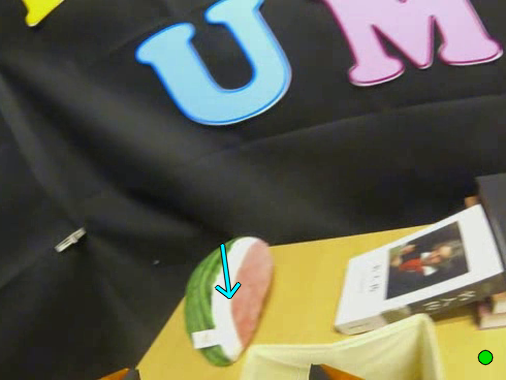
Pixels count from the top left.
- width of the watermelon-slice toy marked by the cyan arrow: 154 mm
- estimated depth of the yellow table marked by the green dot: 337 mm
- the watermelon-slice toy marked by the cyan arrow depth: 587 mm
